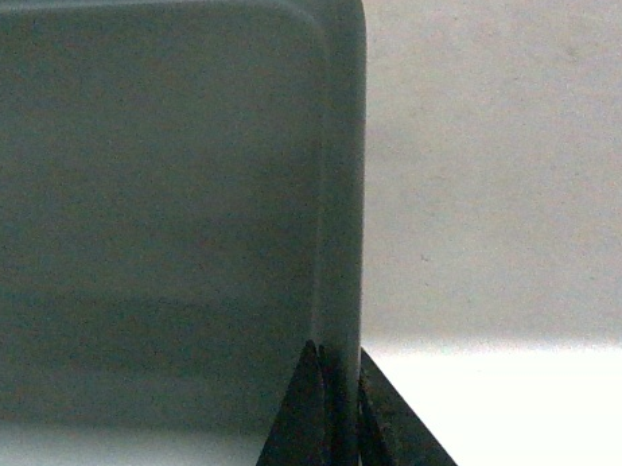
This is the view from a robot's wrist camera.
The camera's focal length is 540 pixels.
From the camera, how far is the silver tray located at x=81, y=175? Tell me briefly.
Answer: 124 mm or so.
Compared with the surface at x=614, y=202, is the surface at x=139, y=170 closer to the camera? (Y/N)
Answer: Y
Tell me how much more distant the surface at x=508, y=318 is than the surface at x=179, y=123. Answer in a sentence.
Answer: The surface at x=508, y=318 sits 79 mm further back.
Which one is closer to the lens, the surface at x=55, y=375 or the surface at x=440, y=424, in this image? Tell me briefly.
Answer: Should be the surface at x=55, y=375.
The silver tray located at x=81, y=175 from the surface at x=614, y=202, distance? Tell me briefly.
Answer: Roughly 208 mm.
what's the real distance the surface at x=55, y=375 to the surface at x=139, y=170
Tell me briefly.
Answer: Straight line: 49 mm.
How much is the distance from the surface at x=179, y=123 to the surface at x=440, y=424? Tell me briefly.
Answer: 136 mm or so.
